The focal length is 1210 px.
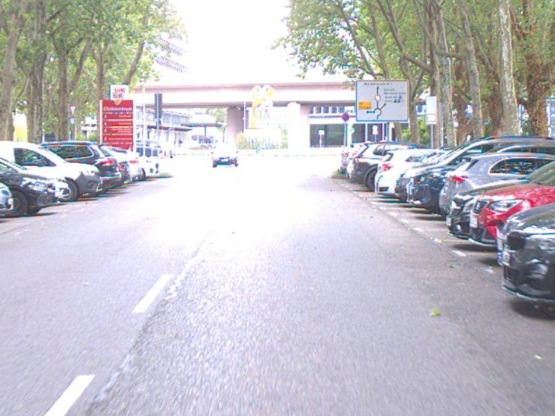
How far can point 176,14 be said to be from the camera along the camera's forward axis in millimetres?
76832

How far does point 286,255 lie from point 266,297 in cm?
458

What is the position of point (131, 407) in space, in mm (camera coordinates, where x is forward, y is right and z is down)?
(7168, -849, 1107)

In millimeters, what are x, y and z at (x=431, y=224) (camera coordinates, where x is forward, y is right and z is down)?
(23736, 3008, 309)

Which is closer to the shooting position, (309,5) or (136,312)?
(136,312)

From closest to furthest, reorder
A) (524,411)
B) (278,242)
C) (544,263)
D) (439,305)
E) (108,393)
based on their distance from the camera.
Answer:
(524,411)
(108,393)
(544,263)
(439,305)
(278,242)

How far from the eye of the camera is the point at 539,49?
63515 mm

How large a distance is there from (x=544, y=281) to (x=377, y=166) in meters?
29.5

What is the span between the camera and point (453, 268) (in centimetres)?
1518

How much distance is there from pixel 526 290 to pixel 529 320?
21.1 inches

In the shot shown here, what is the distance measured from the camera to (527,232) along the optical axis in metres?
11.3

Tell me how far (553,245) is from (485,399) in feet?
12.7

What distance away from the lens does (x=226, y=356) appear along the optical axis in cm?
892

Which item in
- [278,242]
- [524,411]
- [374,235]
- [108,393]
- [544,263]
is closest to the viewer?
[524,411]

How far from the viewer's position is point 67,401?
7.34m

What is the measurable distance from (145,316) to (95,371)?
102 inches

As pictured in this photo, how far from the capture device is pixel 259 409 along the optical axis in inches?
277

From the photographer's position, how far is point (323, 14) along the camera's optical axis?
216ft

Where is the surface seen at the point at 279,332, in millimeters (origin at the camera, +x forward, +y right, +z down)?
(10014, 17, 969)

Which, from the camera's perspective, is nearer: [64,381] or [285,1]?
[64,381]

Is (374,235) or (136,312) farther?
(374,235)

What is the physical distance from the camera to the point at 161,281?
13661 mm

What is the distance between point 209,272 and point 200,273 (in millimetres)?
127
